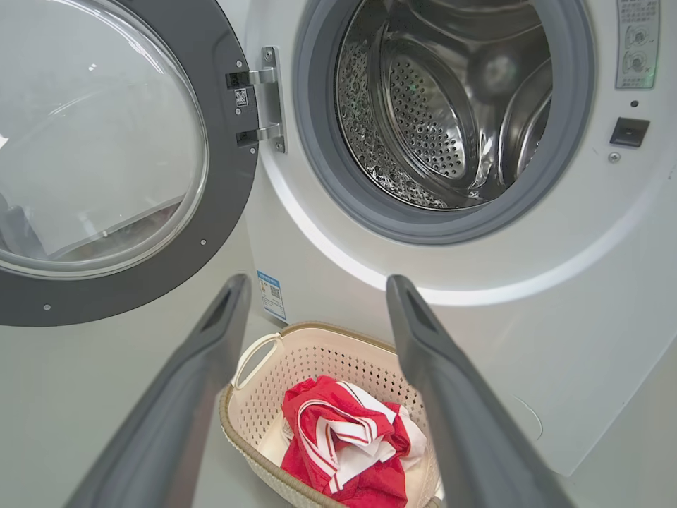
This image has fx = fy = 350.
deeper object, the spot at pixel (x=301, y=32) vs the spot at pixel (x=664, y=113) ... The spot at pixel (x=301, y=32)
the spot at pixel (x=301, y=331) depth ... 0.523m
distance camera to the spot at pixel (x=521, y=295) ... 0.372m
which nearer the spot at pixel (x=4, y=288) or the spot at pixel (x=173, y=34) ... The spot at pixel (x=4, y=288)
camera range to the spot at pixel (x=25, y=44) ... 0.277m
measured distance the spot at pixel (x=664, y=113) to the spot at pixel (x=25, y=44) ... 0.512m
